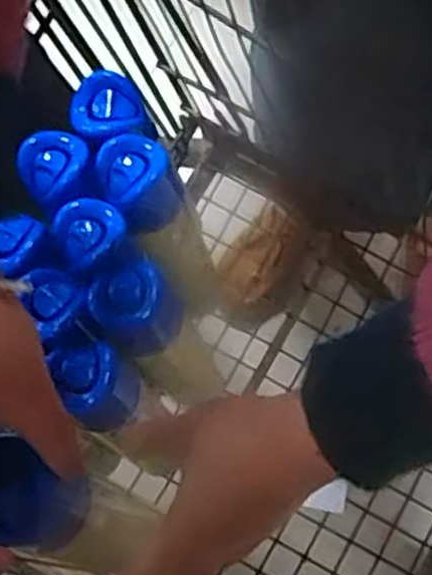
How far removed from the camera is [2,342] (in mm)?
316

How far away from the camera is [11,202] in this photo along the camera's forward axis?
36.8cm

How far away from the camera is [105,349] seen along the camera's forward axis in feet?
1.557

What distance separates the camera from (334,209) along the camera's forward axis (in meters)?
0.729

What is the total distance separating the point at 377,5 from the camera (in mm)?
586

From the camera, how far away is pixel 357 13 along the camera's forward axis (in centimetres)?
59.7

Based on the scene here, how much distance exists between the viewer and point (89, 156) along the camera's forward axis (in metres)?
0.523
